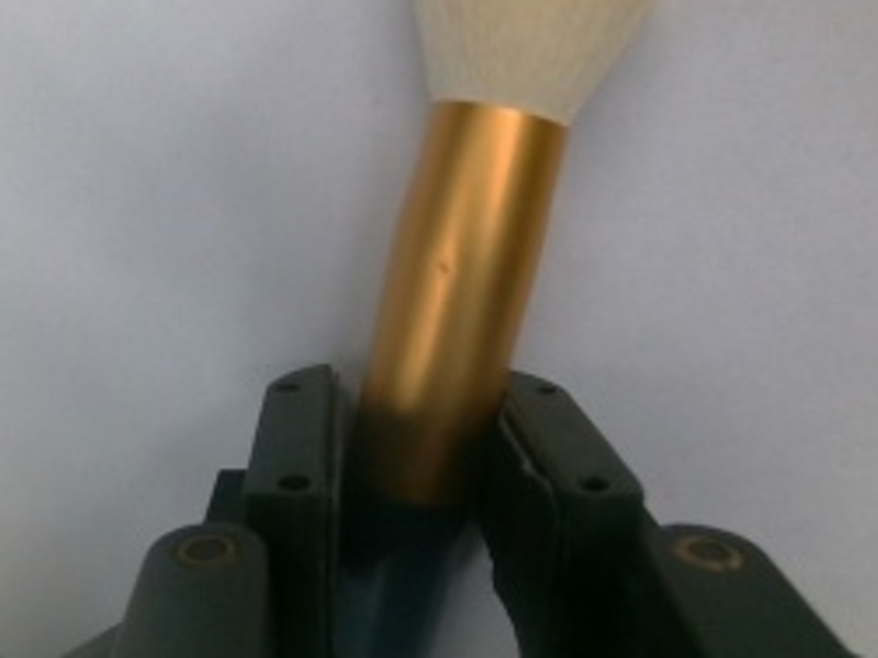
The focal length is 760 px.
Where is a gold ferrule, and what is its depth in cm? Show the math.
Pixel: (473, 218)
Edge pixels: (404, 497), (500, 110)
Apparent size = √((500 − 404)² + (497 − 110)²) = 399 px
Actual size ≈ 4.1 cm
Distance from the camera = focal length × actual size ÷ apparent size = 760 × 4.1 ÷ 399 = 7.8 cm
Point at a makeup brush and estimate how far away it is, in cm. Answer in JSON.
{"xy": [526, 26], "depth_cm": 6.9}
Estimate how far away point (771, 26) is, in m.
0.096
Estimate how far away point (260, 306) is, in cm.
10.6
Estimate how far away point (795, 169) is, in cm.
10.0
